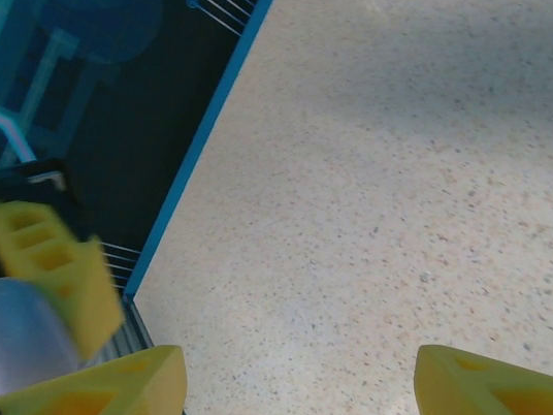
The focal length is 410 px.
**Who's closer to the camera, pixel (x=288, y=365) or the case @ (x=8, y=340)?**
The case @ (x=8, y=340).

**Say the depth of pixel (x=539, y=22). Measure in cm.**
Approximately 29.2 cm.

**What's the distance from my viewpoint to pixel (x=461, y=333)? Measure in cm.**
Approximately 26.4 cm.

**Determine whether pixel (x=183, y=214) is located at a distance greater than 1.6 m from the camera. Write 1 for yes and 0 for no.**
0

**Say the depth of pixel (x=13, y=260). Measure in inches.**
Approximately 5.0 in.

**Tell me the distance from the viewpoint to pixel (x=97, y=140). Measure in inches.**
Approximately 25.8 in.

